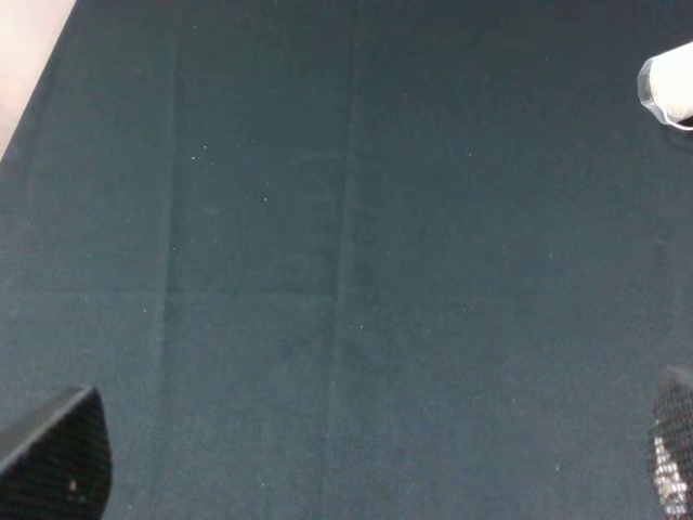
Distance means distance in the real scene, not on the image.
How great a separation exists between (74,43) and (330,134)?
0.21 metres

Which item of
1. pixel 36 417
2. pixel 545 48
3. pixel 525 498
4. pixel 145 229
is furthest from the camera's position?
pixel 545 48

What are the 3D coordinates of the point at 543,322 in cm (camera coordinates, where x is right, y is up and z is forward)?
(11.5, -3.5, 39.8)

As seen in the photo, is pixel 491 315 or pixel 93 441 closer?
pixel 93 441

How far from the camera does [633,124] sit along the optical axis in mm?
479

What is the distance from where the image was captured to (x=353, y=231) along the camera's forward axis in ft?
1.40

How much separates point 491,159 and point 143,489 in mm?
302

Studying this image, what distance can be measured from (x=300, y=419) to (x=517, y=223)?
191mm

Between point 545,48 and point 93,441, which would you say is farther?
point 545,48

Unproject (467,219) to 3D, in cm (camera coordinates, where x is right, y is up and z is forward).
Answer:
(7.6, 2.9, 43.4)

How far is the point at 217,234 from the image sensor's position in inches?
16.65

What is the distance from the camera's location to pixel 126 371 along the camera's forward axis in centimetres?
37.6

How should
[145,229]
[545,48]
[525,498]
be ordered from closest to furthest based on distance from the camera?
[525,498], [145,229], [545,48]

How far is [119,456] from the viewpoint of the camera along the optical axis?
13.89 inches

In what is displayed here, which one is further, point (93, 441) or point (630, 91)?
point (630, 91)

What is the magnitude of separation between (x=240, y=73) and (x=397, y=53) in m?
0.12

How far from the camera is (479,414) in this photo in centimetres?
36.8

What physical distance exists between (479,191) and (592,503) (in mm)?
204

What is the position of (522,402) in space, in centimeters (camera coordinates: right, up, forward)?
(9.6, -7.8, 37.2)

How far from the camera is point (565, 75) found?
0.50m

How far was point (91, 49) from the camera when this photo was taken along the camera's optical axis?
19.79 inches

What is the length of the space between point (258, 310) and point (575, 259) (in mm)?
203

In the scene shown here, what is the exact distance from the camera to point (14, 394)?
0.37 m
